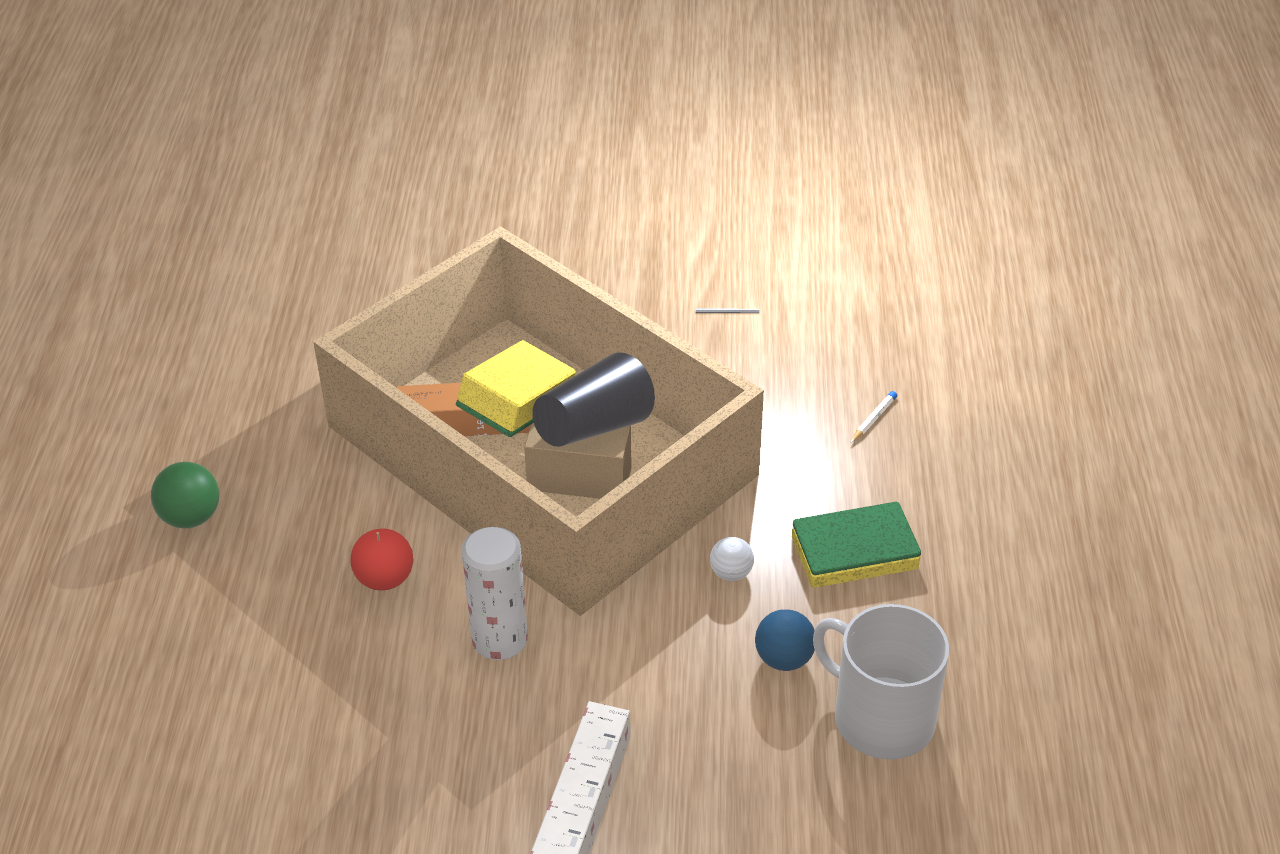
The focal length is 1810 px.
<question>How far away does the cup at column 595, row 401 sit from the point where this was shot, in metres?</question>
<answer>approximately 1.77 meters</answer>
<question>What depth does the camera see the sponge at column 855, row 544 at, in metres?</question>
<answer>approximately 1.77 meters</answer>
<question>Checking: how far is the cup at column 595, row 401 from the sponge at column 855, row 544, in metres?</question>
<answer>approximately 0.29 meters</answer>
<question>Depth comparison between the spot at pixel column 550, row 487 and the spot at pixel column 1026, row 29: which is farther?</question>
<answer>the spot at pixel column 1026, row 29</answer>
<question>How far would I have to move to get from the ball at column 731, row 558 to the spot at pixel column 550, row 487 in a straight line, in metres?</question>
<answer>approximately 0.22 meters</answer>
